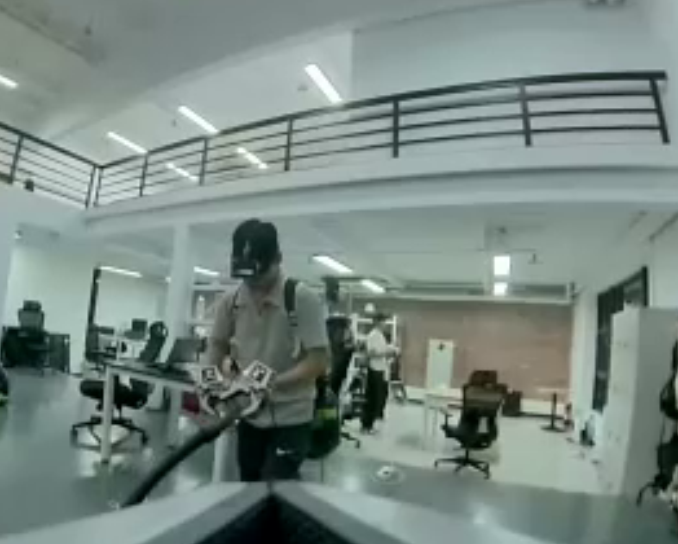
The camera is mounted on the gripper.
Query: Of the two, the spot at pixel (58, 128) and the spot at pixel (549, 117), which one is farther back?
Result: the spot at pixel (58, 128)
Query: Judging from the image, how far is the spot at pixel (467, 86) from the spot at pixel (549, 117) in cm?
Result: approximately 88 centimeters
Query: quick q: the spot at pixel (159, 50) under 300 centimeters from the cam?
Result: no
